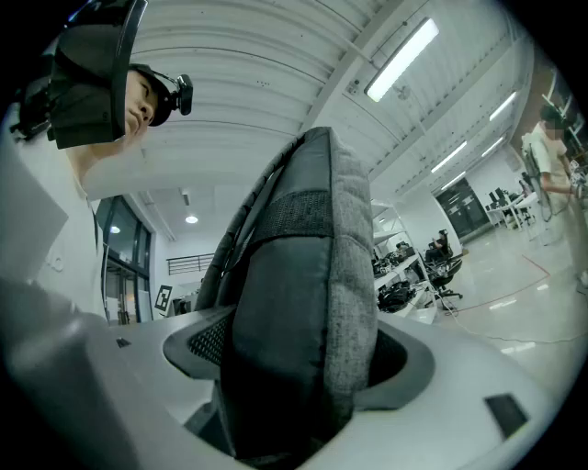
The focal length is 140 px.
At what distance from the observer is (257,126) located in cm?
134.3

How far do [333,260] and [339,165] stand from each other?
0.074 metres

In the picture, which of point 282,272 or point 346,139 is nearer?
point 282,272

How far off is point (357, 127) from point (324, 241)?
2.344 m

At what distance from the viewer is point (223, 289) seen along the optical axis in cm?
9.6

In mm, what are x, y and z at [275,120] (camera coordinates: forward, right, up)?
(1348, -234, 1309)

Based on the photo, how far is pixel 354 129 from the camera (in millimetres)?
1651

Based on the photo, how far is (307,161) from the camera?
108 millimetres

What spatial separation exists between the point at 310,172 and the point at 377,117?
2.411m

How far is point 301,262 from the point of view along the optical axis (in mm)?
75

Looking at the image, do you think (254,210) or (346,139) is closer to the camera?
(254,210)

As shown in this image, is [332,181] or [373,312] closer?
[373,312]

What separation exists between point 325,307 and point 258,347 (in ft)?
0.153

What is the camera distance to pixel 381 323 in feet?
0.221

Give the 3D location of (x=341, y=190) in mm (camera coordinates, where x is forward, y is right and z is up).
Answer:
(92, 32, 30)

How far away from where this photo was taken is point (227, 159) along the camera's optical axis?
5.111ft

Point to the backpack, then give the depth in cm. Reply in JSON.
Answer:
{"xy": [303, 302], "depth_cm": 6.8}

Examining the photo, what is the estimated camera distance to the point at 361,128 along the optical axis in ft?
5.366
